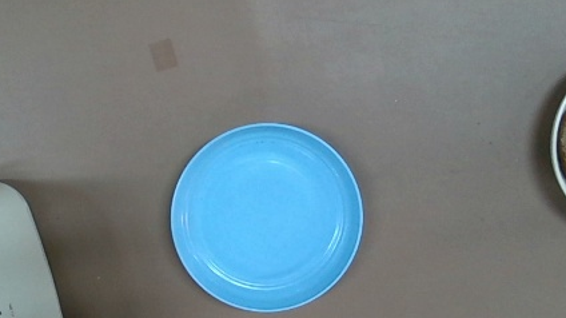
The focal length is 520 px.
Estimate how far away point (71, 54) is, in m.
0.541
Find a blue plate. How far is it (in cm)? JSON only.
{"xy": [268, 199], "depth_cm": 54.7}
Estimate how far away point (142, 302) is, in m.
0.570
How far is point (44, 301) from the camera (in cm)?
51.5
